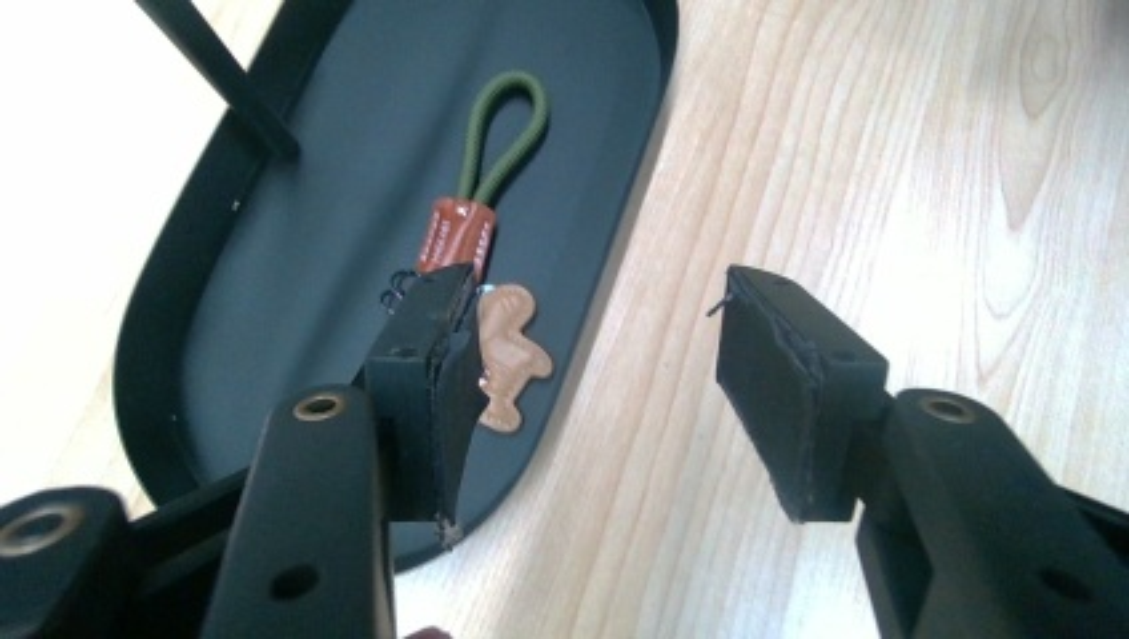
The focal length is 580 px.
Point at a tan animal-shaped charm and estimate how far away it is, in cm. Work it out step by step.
Position in the image: (515, 360)
Endpoints: (515, 286), (515, 429)
Size in the image = 429 - 286 = 143 px
Real size ~ 5.7 cm
Depth = focal length * real size / size in the image = 580 * 5.7 / 143 = 23.1 cm
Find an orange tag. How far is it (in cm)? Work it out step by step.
Position in the image: (459, 232)
Endpoints: (427, 232), (489, 247)
Size in the image = sqrt((489 - 427)**2 + (247 - 232)**2) = 64 px
Real size ~ 2.6 cm
Depth = focal length * real size / size in the image = 580 * 2.6 / 64 = 23.6 cm
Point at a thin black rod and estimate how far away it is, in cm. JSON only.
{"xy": [214, 62], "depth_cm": 18.7}
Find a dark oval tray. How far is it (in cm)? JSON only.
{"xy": [256, 315], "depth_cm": 23.1}
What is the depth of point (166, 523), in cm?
6.6
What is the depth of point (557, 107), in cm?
25.3
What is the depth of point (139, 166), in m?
0.24
